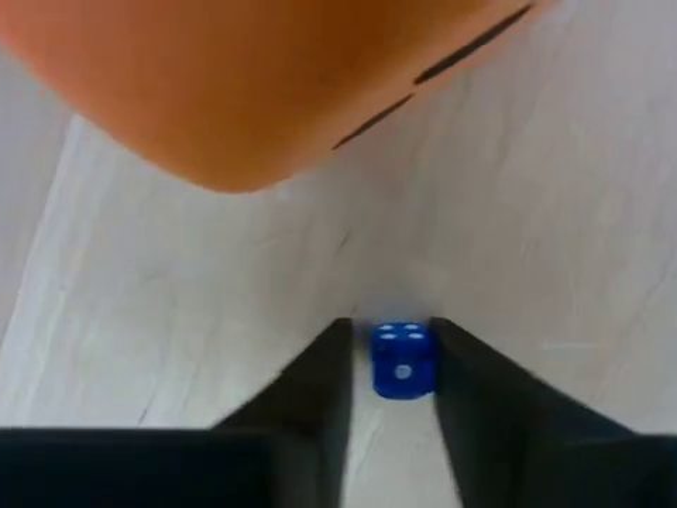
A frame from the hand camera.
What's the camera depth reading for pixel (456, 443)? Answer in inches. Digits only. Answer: 3.4
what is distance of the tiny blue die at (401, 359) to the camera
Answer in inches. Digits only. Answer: 3.9
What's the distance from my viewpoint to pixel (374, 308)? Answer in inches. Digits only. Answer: 4.3
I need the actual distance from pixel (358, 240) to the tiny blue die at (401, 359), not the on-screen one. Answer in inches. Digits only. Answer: 1.1
